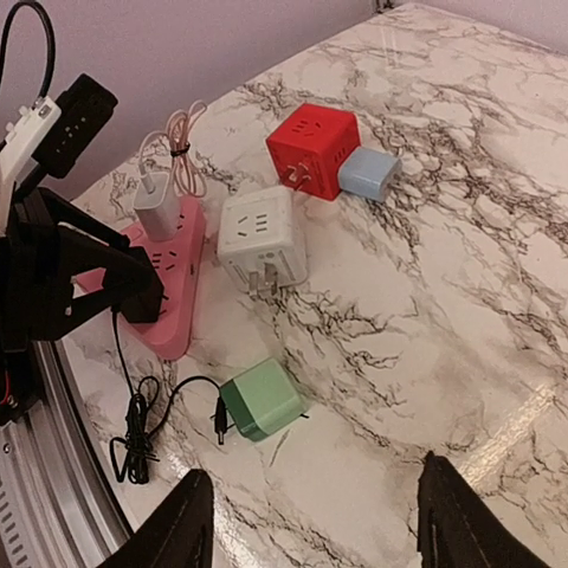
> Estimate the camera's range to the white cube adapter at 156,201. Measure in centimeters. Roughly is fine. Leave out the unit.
31
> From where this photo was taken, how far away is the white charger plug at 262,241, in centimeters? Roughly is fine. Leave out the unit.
28
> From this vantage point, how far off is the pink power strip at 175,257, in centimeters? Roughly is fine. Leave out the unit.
33
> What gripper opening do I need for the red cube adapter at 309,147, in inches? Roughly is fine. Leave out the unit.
3
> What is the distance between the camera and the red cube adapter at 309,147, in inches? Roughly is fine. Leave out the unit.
13
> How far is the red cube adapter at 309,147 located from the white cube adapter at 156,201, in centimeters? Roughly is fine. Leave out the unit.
13
